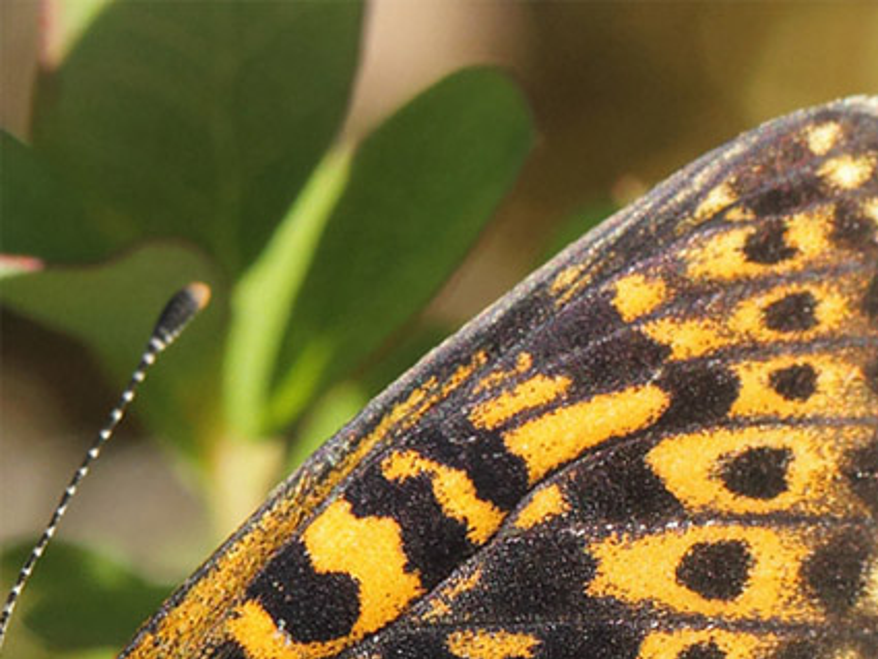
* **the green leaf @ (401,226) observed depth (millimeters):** 69
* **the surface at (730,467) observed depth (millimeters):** 57
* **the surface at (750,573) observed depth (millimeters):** 58
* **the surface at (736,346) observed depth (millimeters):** 57
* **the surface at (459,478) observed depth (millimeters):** 58
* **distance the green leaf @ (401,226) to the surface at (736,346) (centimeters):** 1.4
